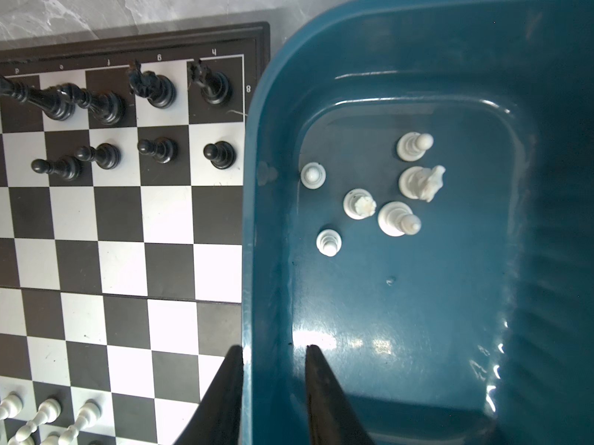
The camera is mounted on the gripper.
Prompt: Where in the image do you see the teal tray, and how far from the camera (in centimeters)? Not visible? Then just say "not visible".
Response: 561,231, 14.2 cm

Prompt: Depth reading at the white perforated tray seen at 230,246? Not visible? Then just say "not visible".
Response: not visible

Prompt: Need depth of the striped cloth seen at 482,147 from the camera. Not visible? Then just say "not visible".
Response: not visible

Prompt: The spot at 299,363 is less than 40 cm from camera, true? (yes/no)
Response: yes

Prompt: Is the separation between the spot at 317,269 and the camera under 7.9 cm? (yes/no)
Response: no

